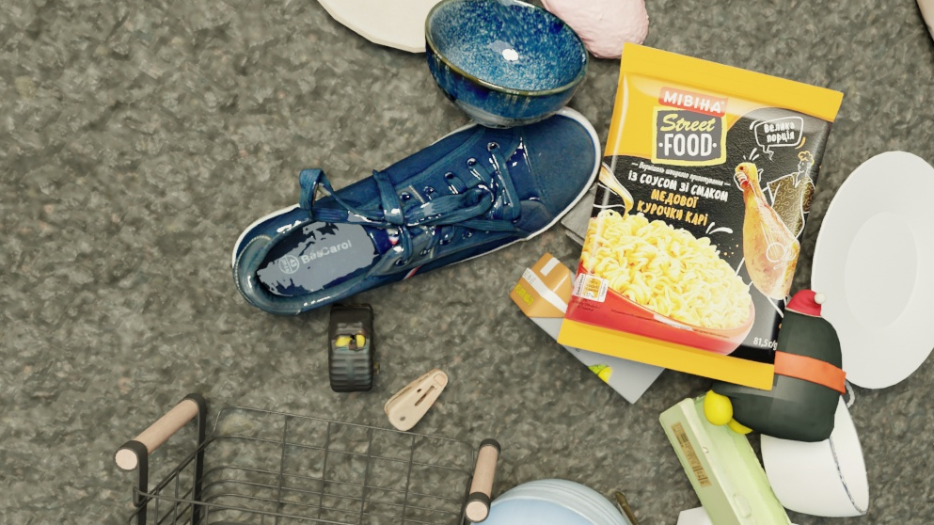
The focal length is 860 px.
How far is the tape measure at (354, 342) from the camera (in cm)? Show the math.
Edge pixels: (349, 303), (352, 391)
Physical span ≈ 6.8 cm
Span in the image = √((352 − 349)² + (391 − 303)²) = 88 px
Depth = focal length × physical span ÷ span in the image = 860 × 6.8 ÷ 88 = 66.5 cm
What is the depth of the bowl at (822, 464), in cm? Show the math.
Edge pixels: (834, 415), (866, 511)
Physical span ≈ 8.8 cm
Span in the image = √((866 − 834)² + (511 − 415)²) = 101 px
Depth = focal length × physical span ÷ span in the image = 860 × 8.8 ÷ 101 = 74.9 cm
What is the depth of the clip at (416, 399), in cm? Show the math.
Edge pixels: (390, 423), (443, 371)
Physical span ≈ 6.2 cm
Span in the image = √((443 − 390)² + (423 − 371)²) = 74 px
Depth = focal length × physical span ÷ span in the image = 860 × 6.2 ÷ 74 = 72.1 cm
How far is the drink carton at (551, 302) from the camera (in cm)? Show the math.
Edge pixels: (525, 269), (647, 390)
Physical span ≈ 14.0 cm
Span in the image = √((647 − 525)² + (390 − 269)²) = 172 px
Depth = focal length × physical span ÷ span in the image = 860 × 14.0 ÷ 172 = 70.0 cm
